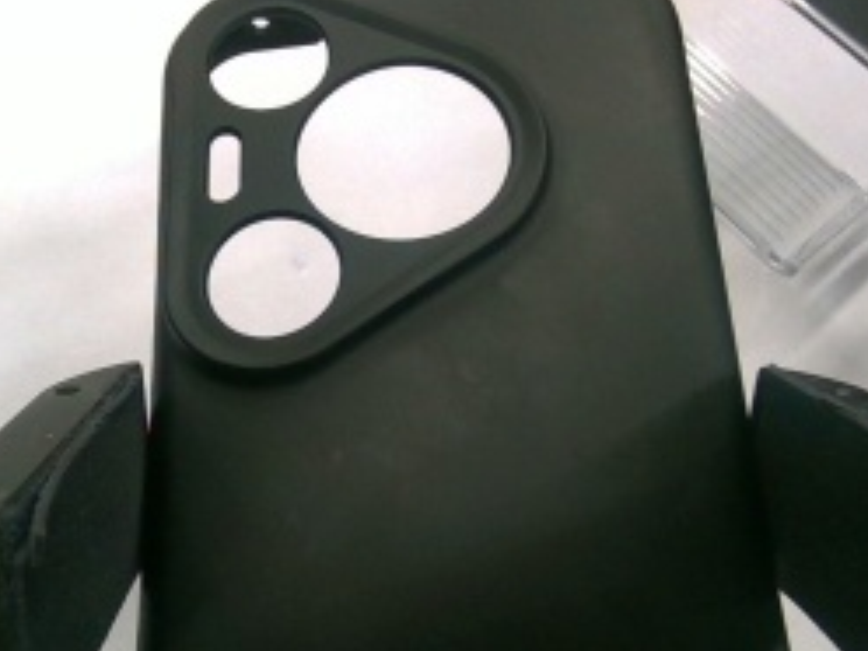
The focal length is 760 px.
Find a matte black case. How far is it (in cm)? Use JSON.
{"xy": [463, 635], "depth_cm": 8.4}
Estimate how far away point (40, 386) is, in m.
0.176
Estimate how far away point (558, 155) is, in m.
0.098
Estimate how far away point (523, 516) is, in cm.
8.7
